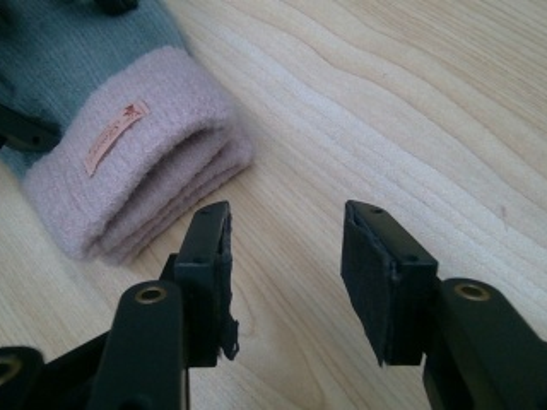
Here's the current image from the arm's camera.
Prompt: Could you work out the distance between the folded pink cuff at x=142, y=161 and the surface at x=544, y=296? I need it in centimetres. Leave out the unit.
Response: 15.3

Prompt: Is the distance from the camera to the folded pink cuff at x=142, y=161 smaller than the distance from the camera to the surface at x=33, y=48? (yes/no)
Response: yes

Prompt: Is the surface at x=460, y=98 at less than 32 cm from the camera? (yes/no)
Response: yes

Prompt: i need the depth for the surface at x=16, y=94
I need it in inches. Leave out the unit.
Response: 6.5

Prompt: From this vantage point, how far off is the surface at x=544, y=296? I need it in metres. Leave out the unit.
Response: 0.142

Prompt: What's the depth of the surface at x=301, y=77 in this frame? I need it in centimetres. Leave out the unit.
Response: 17.4

